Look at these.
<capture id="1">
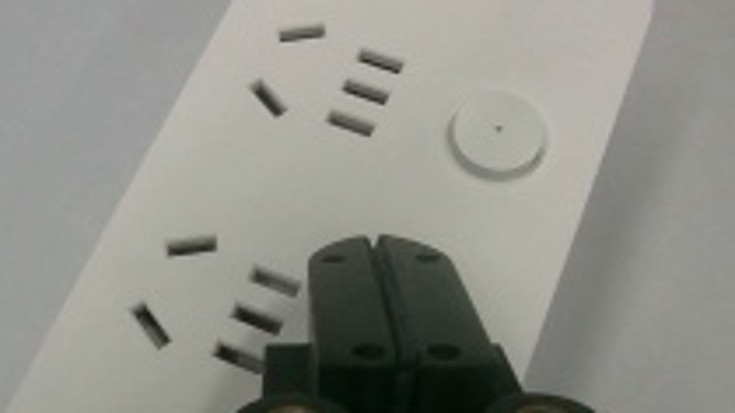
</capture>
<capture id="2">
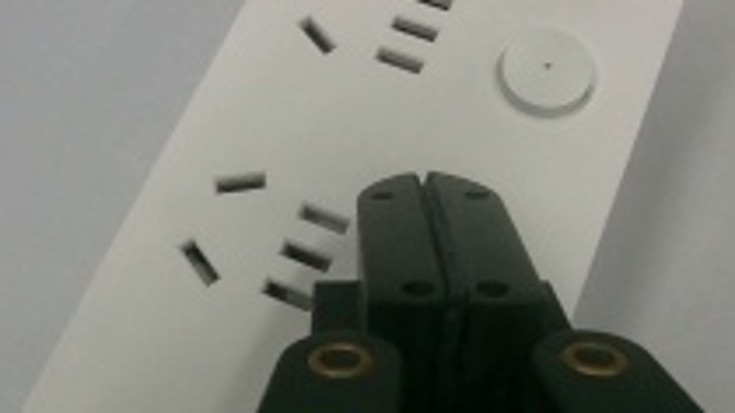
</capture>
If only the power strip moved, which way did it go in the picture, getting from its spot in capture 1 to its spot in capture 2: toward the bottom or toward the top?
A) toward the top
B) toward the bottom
A
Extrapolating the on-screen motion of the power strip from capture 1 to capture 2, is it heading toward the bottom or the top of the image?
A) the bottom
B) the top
B
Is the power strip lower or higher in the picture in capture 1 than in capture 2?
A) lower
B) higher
A
